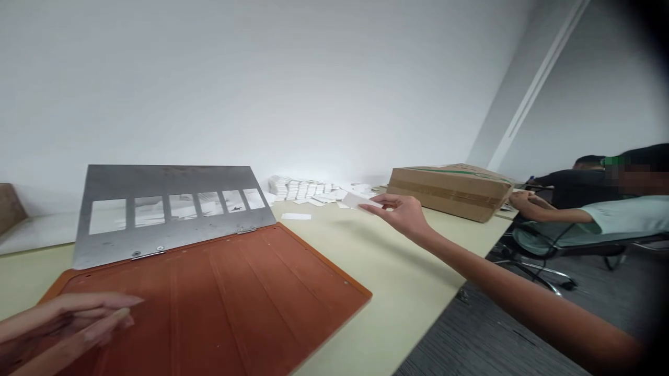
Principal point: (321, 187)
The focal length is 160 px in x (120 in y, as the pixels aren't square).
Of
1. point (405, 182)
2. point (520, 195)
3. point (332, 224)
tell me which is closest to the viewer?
point (332, 224)

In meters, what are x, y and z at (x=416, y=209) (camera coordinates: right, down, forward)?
(0.164, 0.051, 0.284)

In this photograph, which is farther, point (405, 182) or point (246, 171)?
point (405, 182)

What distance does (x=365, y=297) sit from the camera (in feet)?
0.722

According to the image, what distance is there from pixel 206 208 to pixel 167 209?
0.093 m

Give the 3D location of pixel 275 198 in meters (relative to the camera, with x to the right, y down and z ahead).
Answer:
(-0.166, 0.054, 0.592)

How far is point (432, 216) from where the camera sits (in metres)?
0.674

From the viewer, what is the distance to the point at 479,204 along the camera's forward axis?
552 millimetres

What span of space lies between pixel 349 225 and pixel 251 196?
33.4cm

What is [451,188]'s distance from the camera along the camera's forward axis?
0.599 m

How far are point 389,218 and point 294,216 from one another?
0.275 meters

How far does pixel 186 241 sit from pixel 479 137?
2.490 metres

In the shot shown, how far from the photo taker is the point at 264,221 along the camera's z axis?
0.384m

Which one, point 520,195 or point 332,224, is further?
point 520,195

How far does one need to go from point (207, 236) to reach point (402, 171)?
729mm

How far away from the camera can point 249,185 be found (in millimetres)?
428

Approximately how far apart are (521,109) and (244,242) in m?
2.564

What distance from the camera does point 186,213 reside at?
1.296 feet

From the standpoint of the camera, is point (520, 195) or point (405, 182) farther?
point (520, 195)

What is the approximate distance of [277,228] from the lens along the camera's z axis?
0.379 meters

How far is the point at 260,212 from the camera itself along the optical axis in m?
0.391

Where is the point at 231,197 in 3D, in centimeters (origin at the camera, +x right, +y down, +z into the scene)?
(-28.9, 4.4, 53.0)

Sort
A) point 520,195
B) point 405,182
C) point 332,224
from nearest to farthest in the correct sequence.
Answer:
point 332,224 → point 405,182 → point 520,195
